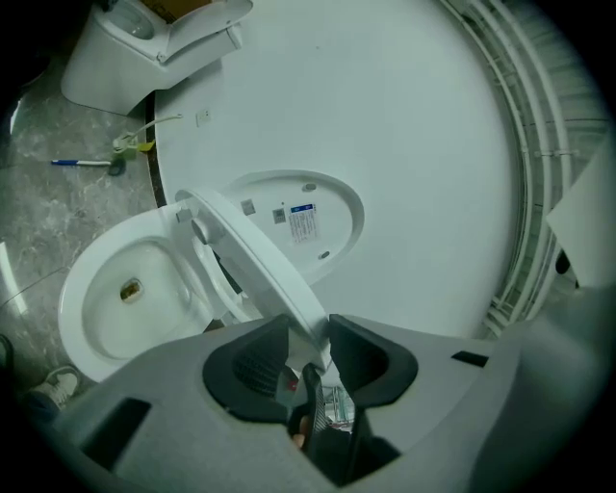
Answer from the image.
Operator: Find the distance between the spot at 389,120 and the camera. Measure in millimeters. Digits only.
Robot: 443
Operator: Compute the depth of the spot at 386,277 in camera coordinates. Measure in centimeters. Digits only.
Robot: 67.8
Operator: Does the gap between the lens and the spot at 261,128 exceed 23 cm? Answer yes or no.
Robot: yes
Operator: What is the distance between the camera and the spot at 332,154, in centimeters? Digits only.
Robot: 50.0
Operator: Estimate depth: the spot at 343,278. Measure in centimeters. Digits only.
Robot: 66.8
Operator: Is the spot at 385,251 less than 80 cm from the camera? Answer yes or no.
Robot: yes
